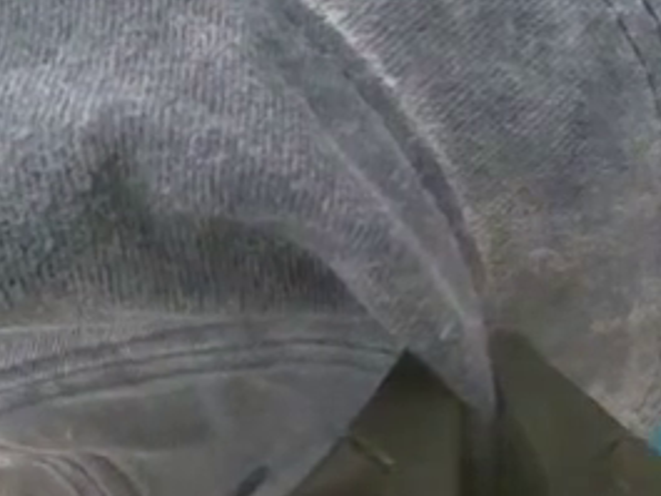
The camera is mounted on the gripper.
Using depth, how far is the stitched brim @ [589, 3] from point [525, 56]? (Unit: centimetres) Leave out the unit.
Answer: 1.1
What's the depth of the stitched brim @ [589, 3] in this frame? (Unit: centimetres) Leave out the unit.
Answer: 9.7
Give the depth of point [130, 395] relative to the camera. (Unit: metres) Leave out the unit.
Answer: 0.112
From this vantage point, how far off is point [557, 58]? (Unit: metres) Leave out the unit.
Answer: 0.097
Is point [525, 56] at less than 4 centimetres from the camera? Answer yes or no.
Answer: No
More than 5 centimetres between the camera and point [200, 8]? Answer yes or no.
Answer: Yes
